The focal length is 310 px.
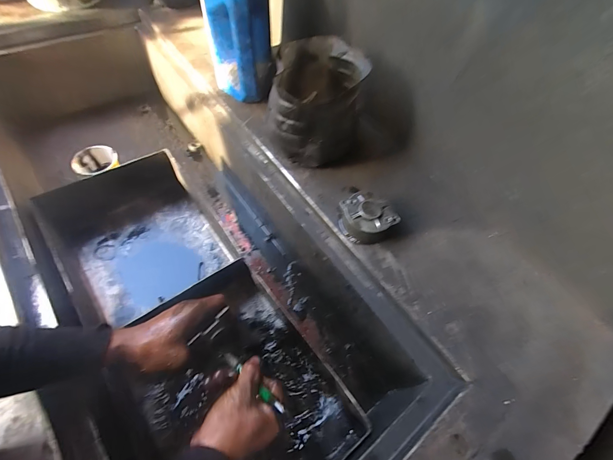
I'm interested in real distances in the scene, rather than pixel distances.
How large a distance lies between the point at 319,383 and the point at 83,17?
3.359 feet

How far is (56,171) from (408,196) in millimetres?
800

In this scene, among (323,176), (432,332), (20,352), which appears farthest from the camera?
(323,176)

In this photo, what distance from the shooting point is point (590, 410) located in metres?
0.405

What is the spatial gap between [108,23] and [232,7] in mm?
547

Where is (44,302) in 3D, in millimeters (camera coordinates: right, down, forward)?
(-376, 103, 439)

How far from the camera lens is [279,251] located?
0.710 meters

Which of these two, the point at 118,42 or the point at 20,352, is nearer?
the point at 20,352

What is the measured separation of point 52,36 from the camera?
0.761 meters

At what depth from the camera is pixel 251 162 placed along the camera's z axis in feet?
2.072

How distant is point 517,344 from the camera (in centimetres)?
44.1

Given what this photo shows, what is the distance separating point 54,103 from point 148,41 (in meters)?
0.302

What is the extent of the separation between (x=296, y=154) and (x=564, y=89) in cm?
37.8

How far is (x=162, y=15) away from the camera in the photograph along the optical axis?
0.839 m

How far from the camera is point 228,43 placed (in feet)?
1.907

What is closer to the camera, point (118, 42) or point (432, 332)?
point (432, 332)

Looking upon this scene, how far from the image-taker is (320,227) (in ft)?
1.791

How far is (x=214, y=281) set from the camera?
1.793 ft

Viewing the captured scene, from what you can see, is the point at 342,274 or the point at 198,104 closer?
the point at 342,274

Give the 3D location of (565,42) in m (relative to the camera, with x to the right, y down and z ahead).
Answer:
(0.299, -0.216, 0.354)

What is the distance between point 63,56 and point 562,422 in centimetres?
123.3

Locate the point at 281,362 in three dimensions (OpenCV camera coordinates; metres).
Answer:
(-0.046, 0.244, 0.562)

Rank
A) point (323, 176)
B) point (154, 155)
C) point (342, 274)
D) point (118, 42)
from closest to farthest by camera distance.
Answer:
point (342, 274) → point (323, 176) → point (154, 155) → point (118, 42)
